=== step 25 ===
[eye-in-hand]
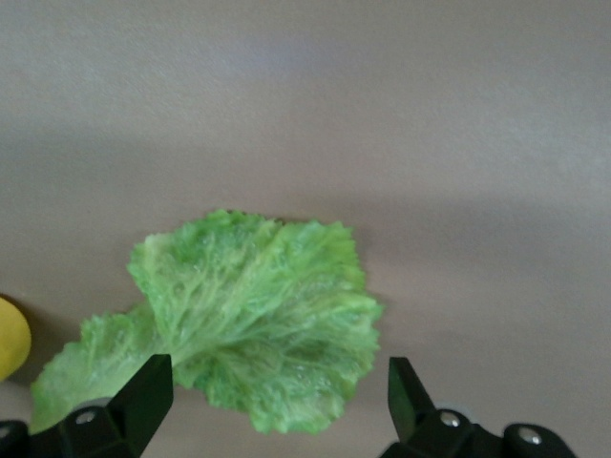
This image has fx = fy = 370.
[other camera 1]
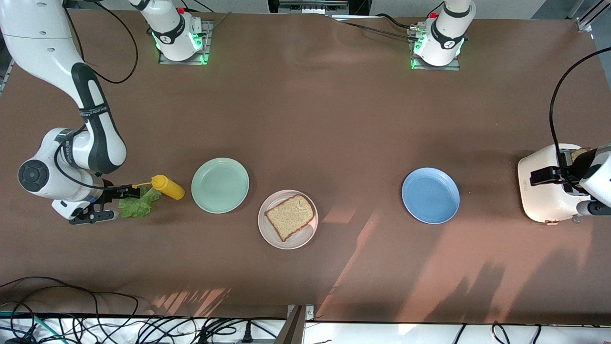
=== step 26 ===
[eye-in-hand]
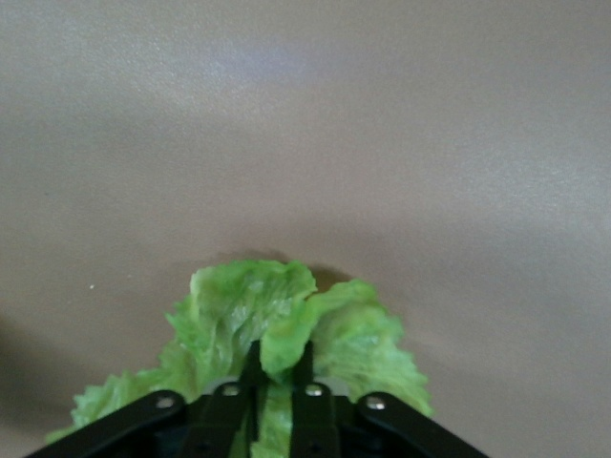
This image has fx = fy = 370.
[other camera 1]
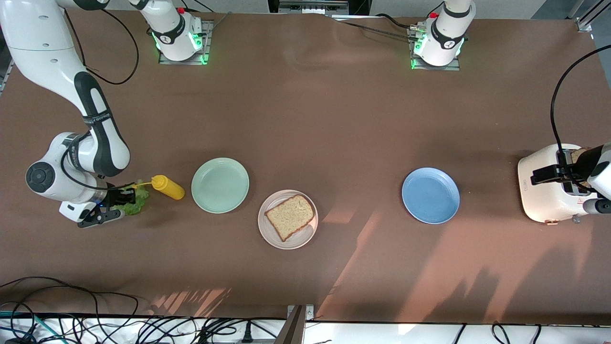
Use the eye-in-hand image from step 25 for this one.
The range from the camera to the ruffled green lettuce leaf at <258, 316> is 167 mm.
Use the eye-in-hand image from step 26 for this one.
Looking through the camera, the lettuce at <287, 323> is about 130 mm away.
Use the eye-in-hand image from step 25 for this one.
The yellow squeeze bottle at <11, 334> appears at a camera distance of 176 mm.
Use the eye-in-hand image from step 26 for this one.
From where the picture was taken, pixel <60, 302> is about 156 mm away.
